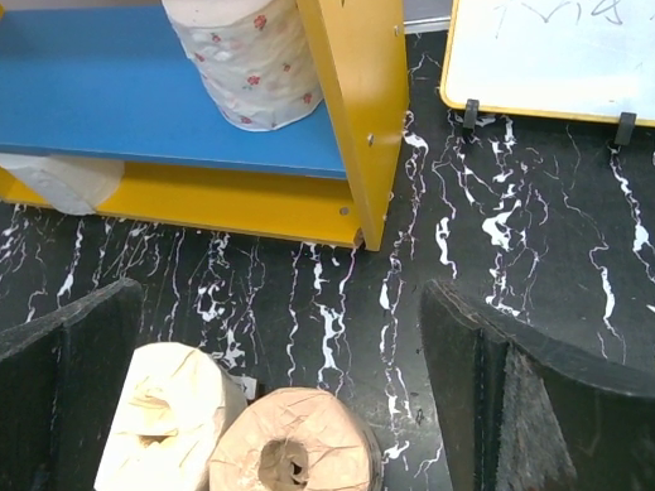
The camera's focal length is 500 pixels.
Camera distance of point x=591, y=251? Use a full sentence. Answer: The range from the camera to point x=591, y=251 is 18.5 inches.
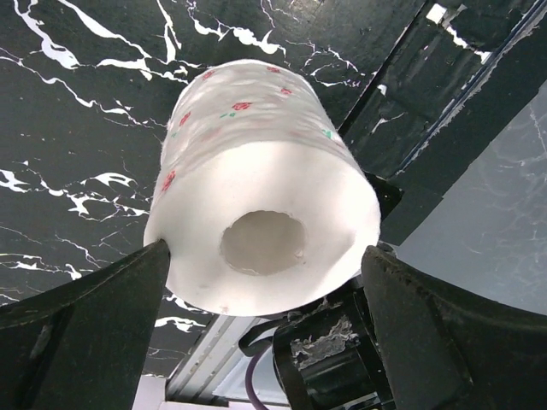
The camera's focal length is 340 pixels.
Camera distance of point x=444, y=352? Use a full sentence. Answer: The range from the camera to point x=444, y=352 is 3.0 inches.
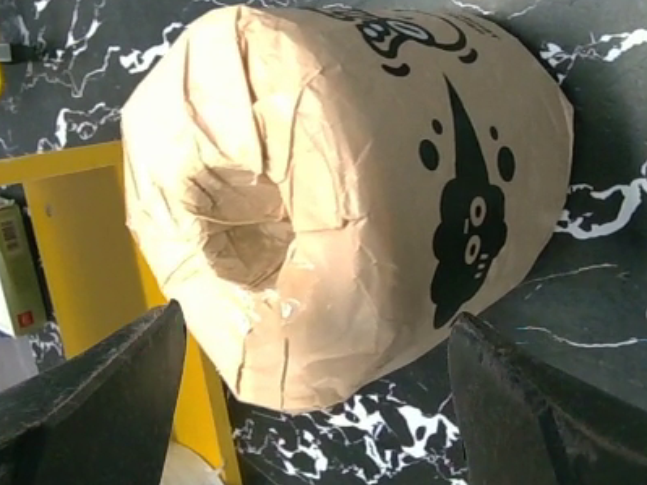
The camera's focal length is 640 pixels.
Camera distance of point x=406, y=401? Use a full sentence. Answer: The range from the camera to point x=406, y=401 is 11.9 inches.
